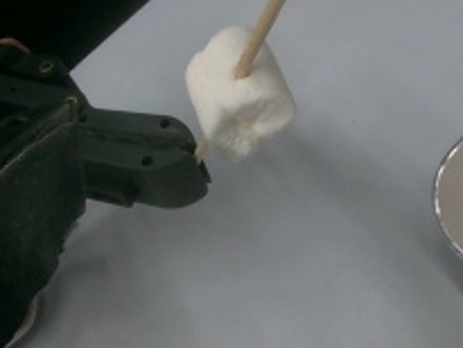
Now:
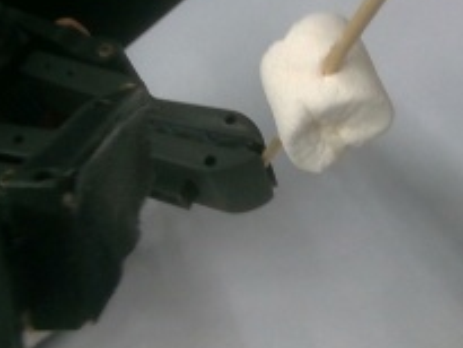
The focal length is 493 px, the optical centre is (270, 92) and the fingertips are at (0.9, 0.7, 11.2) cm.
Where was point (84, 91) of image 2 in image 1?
[26, 105]
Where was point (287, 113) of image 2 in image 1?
[207, 113]
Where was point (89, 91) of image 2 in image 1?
[30, 105]
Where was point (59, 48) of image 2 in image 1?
[1, 66]
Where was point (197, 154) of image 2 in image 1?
[136, 156]
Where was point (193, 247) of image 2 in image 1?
[142, 244]
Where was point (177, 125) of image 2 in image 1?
[116, 131]
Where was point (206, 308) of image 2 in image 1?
[156, 305]
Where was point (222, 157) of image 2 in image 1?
[158, 157]
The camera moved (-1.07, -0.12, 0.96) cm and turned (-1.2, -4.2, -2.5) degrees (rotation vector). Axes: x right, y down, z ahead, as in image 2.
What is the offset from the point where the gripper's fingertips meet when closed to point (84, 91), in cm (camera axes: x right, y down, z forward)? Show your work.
In image 1: (26, 105)
Lens distortion: small, but the parallax is too slight for a reliable depth
Estimated depth: about 16.9 cm
Right of the camera = (x - centre x) * depth / focal length = (84 - 270) * 16.9 / 493 = -6.4 cm
Down from the camera = (y - centre y) * depth / focal length = (91 - 92) * 16.9 / 493 = 0.0 cm
From the fingertips = (right, down, depth) - fingertips = (-6.4, 0.0, 16.9) - (0.9, 0.7, 11.2) = (-7.3, -0.7, 5.7) cm
Would the fingertips close on that exact spot? no
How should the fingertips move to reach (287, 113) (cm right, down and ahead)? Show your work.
In image 1: (207, 113)
Lens distortion: small
With the camera's turn undone = (207, 113) rotated by (1.2, 4.2, 2.5) degrees = (243, 101)
Parallax in x = 243 - 287 = -44 px
Pixels from centre = 243 - 270 = -27 px
Depth = (focal length * move right - pixels from centre * move ahead) / parallax = (493 * (-1.07) - (-27) * 0.96) / (-44) = (-527.51 - (-25.92)) / (-44) = -501.59 / (-44) = 11.4 cm
Right of the camera = (x - centre x) * depth / focal length = (287 - 270) * 11.4 / 493 = 0.4 cm
Down from the camera = (y - centre y) * depth / focal length = (113 - 92) * 11.4 / 493 = 0.5 cm
From the fingertips = (right, down, depth) - fingertips = (0.4, 0.5, 11.4) - (0.9, 0.7, 11.2) = (-0.5, -0.2, 0.2) cm
Would the fingertips close on that exact spot? yes
